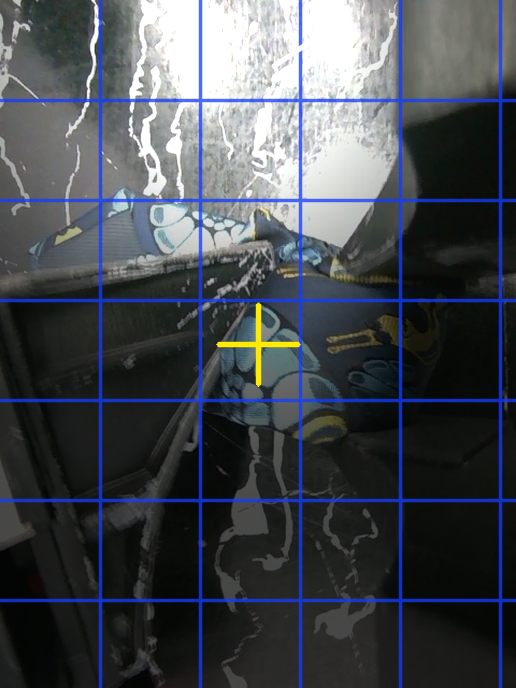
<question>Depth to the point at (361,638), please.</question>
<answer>14.3 cm</answer>
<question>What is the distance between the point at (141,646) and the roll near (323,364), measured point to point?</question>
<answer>8.2 cm</answer>
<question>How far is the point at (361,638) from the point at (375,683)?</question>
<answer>1.4 cm</answer>
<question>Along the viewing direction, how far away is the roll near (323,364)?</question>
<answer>10.7 cm</answer>
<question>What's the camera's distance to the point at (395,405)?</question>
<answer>9.6 cm</answer>
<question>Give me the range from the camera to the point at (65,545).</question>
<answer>8.8 cm</answer>
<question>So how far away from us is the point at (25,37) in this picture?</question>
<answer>21.3 cm</answer>
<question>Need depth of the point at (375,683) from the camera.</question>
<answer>14.0 cm</answer>
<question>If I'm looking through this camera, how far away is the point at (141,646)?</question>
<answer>10.0 cm</answer>
